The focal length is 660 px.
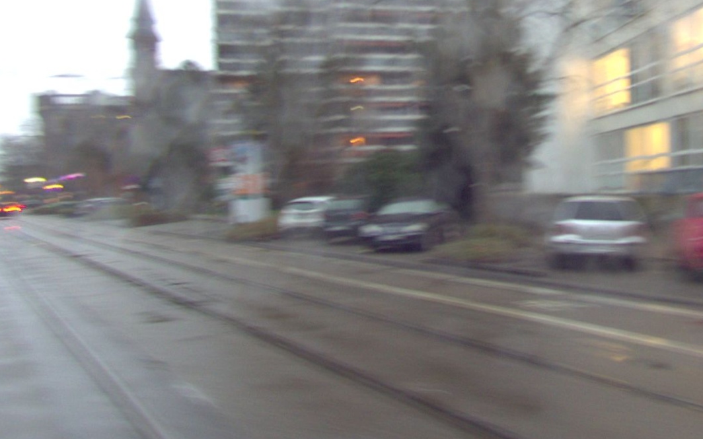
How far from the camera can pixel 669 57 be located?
24.0m

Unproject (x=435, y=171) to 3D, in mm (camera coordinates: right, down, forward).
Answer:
(3260, -1800, 25070)

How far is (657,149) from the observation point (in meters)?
28.1

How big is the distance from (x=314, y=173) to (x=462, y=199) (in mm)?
10875

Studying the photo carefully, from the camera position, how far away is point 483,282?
1080cm

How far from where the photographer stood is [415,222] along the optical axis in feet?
55.3

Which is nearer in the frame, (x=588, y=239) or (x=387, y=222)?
(x=588, y=239)

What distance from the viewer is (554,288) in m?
9.74

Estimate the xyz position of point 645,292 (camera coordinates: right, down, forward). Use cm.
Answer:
(423, 104, 905)

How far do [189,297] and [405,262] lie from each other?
566 centimetres

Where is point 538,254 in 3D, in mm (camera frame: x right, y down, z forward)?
(4307, 793, 14810)

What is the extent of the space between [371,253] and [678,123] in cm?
1478

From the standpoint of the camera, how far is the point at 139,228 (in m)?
40.0

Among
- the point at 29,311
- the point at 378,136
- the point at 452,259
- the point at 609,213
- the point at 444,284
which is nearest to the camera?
the point at 29,311

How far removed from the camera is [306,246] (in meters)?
20.5

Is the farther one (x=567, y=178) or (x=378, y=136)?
(x=378, y=136)

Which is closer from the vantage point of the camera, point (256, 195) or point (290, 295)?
point (290, 295)

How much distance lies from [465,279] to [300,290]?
2.82 m

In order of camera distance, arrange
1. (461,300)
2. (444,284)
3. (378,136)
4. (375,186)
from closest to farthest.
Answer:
(461,300) → (444,284) → (375,186) → (378,136)

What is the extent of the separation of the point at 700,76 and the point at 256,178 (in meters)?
19.0

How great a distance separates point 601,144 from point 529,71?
44.4 feet

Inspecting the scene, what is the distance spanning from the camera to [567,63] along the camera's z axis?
3141 cm

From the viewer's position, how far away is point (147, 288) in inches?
448
